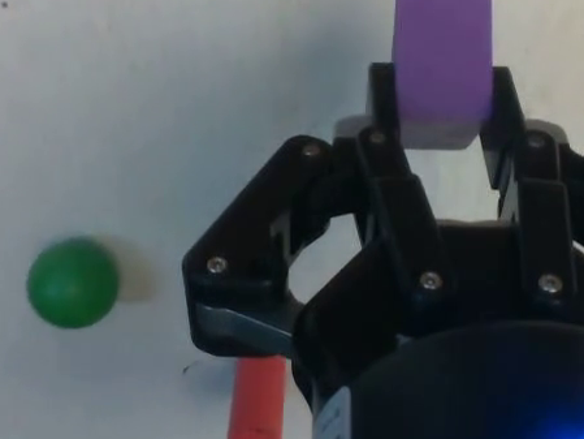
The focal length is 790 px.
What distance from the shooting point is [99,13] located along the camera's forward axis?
33.4 cm

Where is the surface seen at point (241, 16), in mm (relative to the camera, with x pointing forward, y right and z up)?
(331, -21, 84)

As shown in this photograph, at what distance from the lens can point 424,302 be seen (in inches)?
5.23

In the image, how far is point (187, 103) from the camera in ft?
1.170

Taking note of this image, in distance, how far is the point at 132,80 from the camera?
0.352 m

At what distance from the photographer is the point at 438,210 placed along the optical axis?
1.258ft

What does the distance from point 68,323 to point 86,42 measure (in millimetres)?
135

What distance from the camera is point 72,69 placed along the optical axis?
0.350 meters

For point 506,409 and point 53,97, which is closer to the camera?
point 506,409

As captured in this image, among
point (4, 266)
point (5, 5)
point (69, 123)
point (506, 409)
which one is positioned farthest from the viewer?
point (4, 266)

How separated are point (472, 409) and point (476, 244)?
5.0 centimetres

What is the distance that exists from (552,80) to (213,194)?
0.540ft

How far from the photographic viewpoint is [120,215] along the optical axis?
39.7cm

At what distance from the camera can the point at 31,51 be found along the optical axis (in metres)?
0.346

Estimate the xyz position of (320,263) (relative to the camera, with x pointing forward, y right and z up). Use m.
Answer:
(0.408, 0.015, -0.023)

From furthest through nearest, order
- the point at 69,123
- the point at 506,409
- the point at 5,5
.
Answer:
the point at 69,123 → the point at 5,5 → the point at 506,409

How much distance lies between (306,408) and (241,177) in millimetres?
171

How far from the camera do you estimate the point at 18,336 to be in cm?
45.0

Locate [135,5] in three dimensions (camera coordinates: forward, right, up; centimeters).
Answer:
(33.1, -6.4, 8.8)

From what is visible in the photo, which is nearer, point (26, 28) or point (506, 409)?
point (506, 409)

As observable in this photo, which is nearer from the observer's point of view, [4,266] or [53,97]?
[53,97]

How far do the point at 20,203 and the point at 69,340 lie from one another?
0.310 feet

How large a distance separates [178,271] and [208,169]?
2.65 inches
